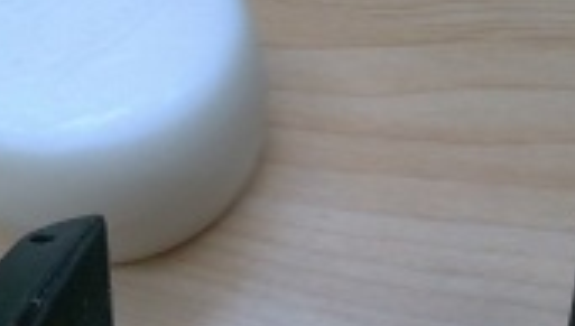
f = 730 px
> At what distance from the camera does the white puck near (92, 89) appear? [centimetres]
12.4
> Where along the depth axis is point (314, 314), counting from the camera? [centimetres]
13.5
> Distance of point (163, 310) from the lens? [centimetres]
13.7
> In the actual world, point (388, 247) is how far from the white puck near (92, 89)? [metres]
0.063
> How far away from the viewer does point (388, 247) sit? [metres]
0.144
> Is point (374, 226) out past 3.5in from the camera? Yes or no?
yes
